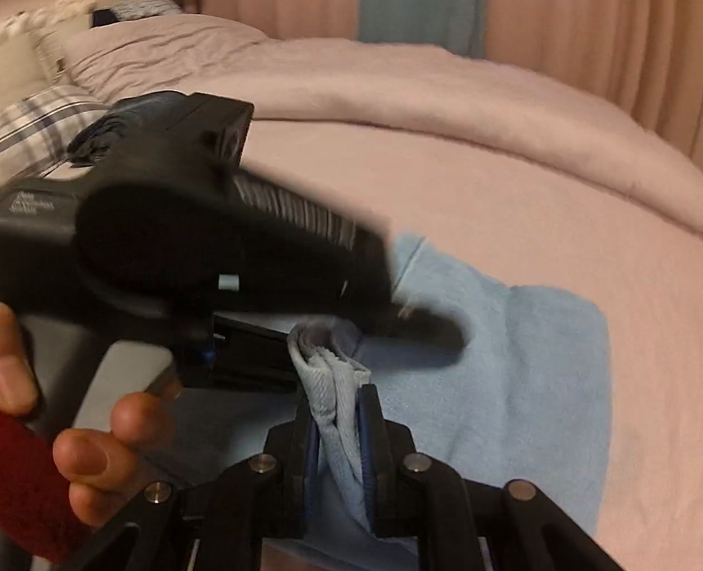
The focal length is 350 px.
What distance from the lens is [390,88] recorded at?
514 mm

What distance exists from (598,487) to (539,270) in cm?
20.8

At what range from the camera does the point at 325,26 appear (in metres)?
1.103

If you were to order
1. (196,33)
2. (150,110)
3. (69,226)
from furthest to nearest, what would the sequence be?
(196,33) → (150,110) → (69,226)

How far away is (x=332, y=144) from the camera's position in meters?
0.486

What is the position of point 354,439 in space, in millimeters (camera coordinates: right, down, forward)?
(1, 49, 102)

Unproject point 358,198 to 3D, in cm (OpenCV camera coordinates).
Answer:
(0.8, -9.5, 36.9)

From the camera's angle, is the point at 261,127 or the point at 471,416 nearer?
the point at 471,416

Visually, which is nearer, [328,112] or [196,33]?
[328,112]

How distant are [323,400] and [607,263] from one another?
0.351 m

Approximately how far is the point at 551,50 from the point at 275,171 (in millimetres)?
1143

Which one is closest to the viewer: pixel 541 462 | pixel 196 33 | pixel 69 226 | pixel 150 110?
pixel 69 226

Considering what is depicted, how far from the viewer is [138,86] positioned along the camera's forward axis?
675 mm

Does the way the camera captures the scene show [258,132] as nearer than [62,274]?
No

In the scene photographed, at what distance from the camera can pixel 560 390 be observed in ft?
0.522

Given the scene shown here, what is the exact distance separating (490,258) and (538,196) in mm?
182

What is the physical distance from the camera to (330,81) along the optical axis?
53.7 cm

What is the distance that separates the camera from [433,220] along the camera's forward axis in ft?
1.113

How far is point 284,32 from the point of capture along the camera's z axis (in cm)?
115.4

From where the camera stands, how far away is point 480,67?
2.719ft

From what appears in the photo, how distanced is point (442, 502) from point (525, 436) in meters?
0.108

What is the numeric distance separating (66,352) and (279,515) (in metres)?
0.074

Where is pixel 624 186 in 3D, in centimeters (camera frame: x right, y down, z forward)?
(44.1, -16.8, 40.7)
